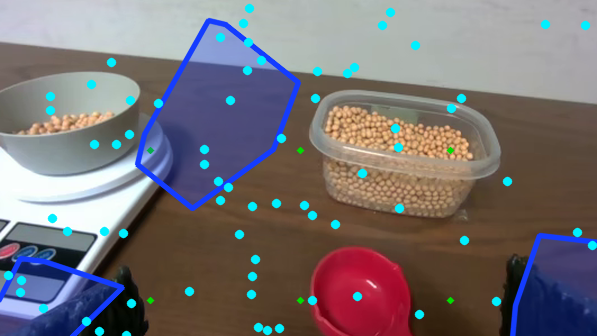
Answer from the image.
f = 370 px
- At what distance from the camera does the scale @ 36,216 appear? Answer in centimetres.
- 29.0 centimetres
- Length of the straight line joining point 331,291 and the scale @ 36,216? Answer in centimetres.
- 23.5 centimetres
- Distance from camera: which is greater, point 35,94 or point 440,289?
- point 35,94
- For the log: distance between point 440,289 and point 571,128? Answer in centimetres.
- 36.5 centimetres
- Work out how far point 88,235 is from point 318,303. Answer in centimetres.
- 17.8 centimetres
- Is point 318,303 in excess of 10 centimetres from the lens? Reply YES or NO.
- YES
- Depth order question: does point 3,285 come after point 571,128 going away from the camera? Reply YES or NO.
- NO
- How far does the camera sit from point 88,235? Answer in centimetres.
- 27.6 centimetres
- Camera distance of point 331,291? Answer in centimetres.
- 25.4 centimetres
